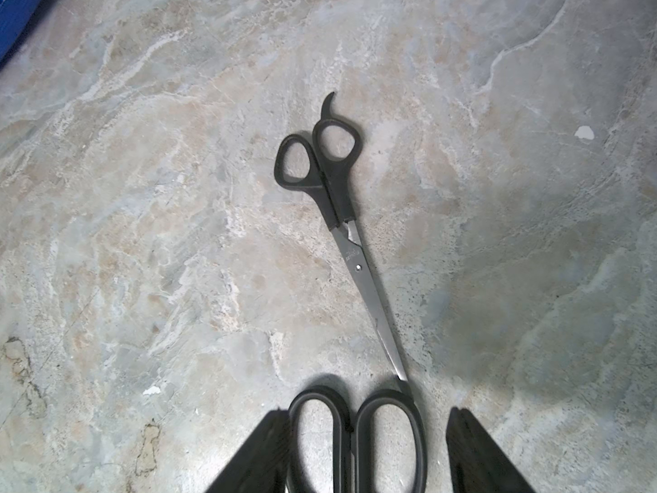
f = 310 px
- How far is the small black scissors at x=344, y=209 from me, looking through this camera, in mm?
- Approximately 170mm.
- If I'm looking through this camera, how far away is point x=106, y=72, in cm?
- About 23.6cm from the camera.
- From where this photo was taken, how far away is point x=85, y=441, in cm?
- Around 19.6cm.
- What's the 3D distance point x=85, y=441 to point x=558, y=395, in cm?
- I'd say 26.0cm.
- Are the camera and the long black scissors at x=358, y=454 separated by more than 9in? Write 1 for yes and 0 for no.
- 0
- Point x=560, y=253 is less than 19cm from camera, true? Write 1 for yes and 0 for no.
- 1
